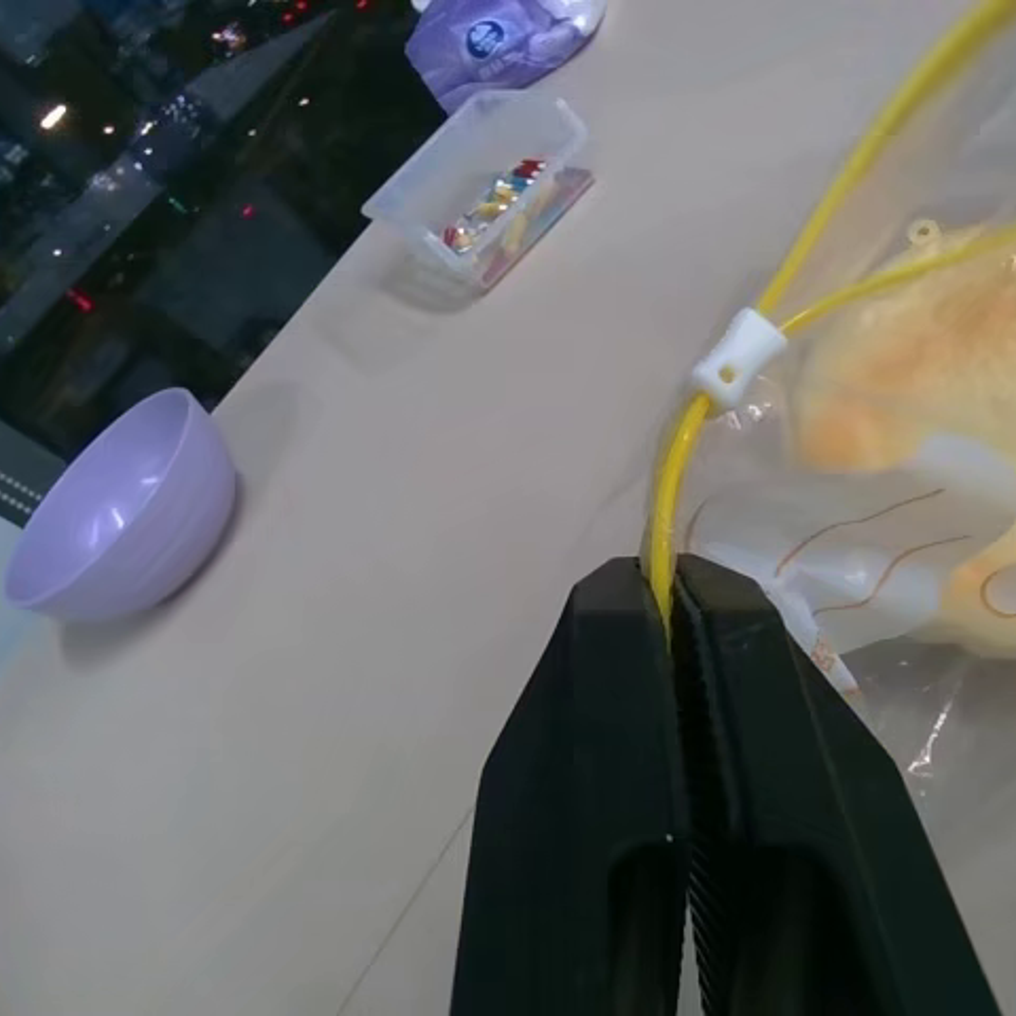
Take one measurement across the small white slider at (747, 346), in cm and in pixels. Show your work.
Physical size ≈ 1.2 cm
Edge pixels: (709, 392), (769, 321)
Apparent size = √((769 − 709)² + (392 − 321)²) = 93 px
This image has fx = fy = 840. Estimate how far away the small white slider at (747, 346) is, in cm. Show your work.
Depth = focal length × physical size / apparent size = 840 × 1.2 / 93 = 10.8 cm
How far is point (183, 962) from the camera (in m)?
0.27
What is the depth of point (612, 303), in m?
0.35
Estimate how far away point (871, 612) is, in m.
0.14
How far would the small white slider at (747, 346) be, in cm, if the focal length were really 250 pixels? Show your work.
Depth = focal length × physical size / apparent size = 250 × 1.2 / 93 = 3.2 cm
